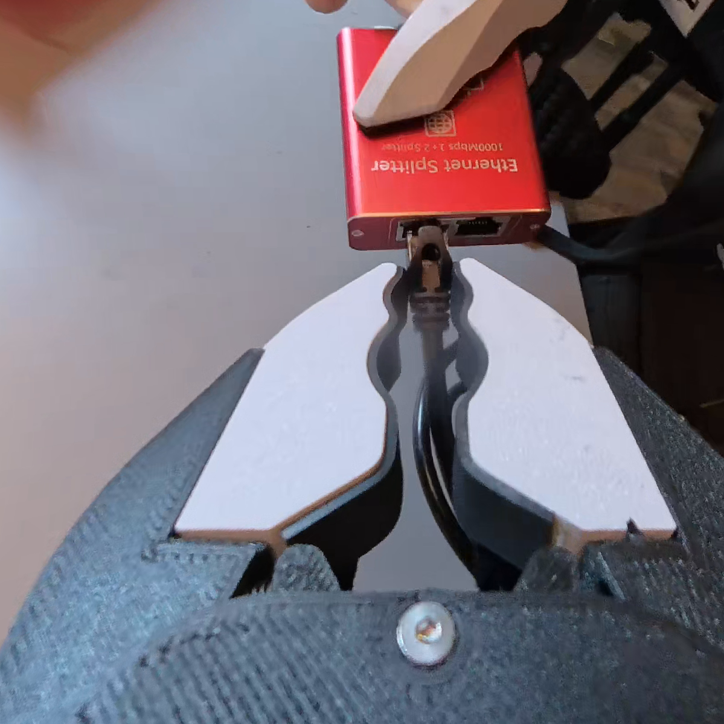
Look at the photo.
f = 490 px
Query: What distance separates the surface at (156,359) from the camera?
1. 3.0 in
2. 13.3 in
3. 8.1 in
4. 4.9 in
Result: 3. 8.1 in
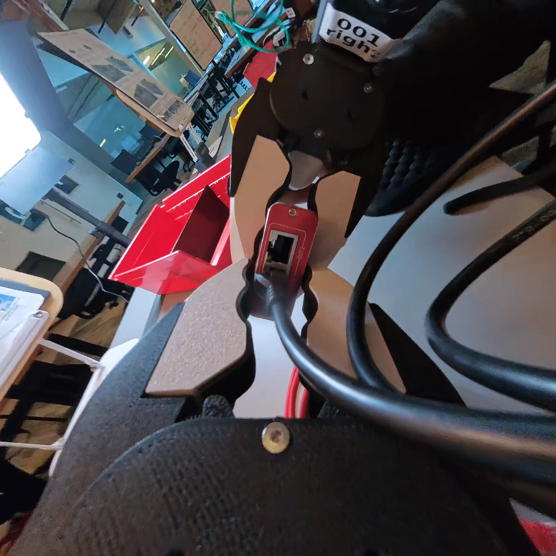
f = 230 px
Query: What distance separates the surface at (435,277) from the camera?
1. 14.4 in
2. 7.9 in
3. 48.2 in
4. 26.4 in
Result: 2. 7.9 in
